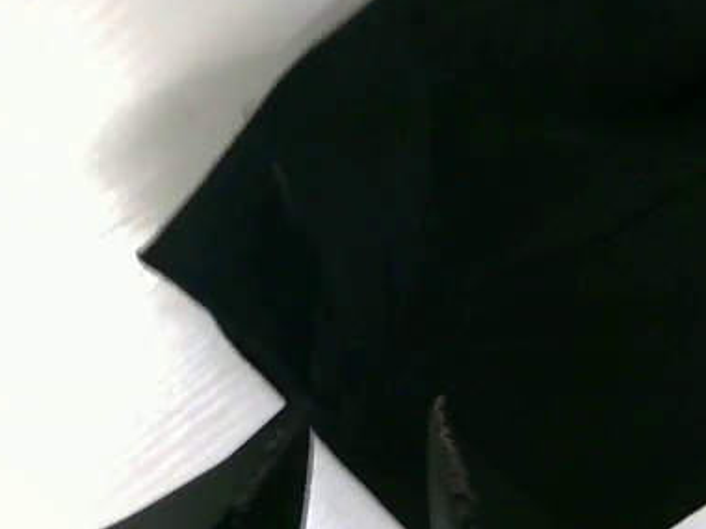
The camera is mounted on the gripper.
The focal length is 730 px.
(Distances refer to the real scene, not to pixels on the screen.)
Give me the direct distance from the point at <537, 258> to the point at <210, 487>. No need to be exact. About 15 centimeters.
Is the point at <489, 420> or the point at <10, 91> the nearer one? The point at <10, 91>.
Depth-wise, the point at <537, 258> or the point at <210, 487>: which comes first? The point at <210, 487>.
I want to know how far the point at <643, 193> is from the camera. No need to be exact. About 22 centimeters.
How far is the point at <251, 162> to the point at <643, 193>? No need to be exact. About 12 centimeters.
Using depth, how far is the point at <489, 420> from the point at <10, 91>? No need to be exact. About 17 centimeters.
